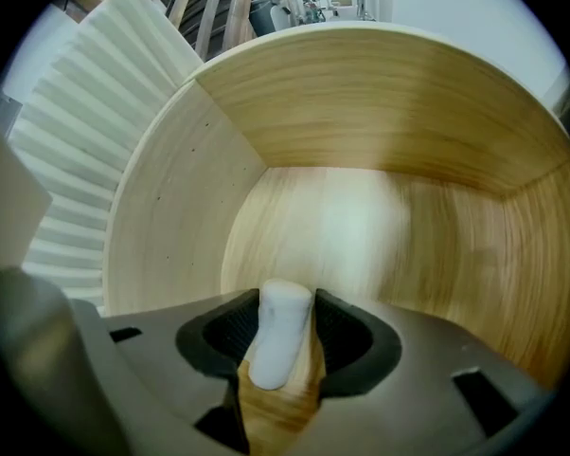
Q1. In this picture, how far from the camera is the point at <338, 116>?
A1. 6.6 cm

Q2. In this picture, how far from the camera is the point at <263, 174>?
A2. 14.7 cm

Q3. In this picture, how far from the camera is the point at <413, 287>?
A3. 8.0 cm

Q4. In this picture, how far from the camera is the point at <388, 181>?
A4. 9.7 cm

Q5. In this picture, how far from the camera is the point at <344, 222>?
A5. 10.7 cm

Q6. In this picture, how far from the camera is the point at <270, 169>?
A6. 14.4 cm

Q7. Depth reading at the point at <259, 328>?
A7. 10.6 cm

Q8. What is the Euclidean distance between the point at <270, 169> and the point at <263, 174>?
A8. 0.9 cm

